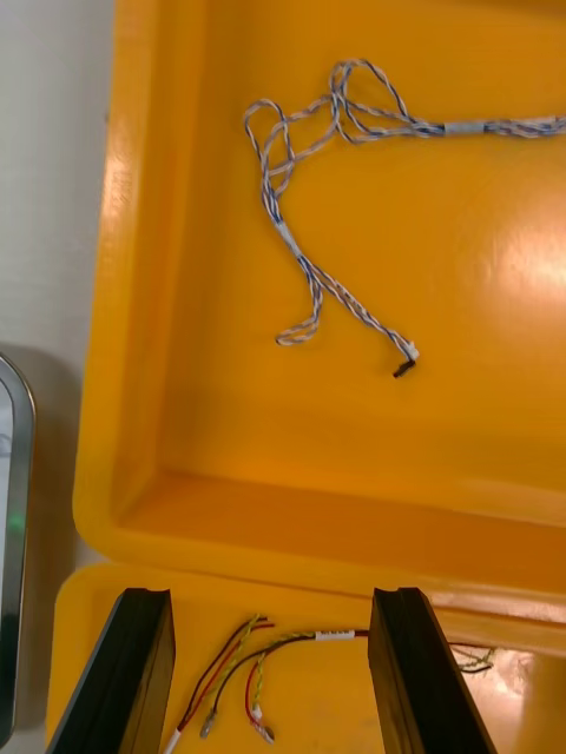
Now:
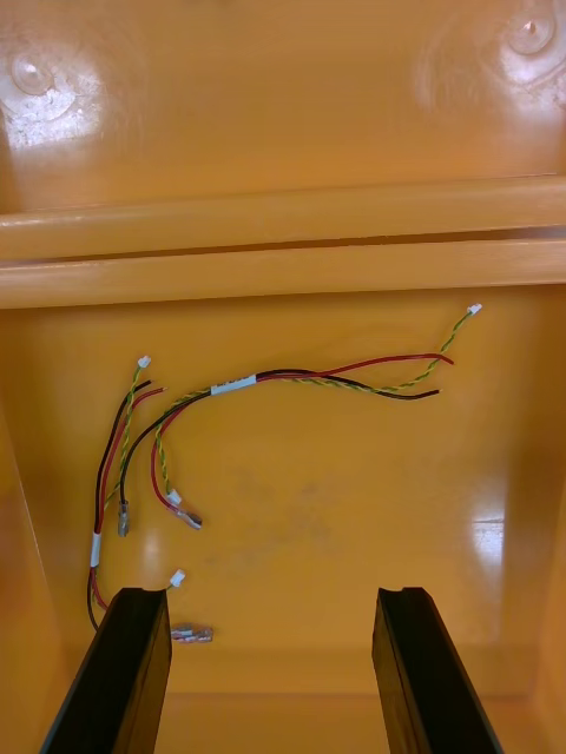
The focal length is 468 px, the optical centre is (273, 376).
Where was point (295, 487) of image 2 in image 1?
[360, 720]
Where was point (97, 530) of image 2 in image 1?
[180, 728]
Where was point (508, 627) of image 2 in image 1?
out of view
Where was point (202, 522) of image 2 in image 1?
[274, 737]
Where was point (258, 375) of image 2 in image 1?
[357, 631]
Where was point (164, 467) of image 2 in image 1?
[258, 688]
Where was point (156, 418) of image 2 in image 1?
[262, 647]
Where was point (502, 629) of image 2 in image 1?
out of view
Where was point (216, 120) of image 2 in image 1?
[374, 450]
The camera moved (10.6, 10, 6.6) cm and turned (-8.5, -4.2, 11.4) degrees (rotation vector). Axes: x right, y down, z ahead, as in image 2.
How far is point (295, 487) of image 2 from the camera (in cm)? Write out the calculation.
Match in image 1: (360, 720)
Lens distortion: too large to triangulate
Estimated depth ≈ 25.4 cm
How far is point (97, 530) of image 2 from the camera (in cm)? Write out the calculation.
Match in image 1: (180, 728)
Lens distortion: too large to triangulate
Estimated depth ≈ 26.3 cm
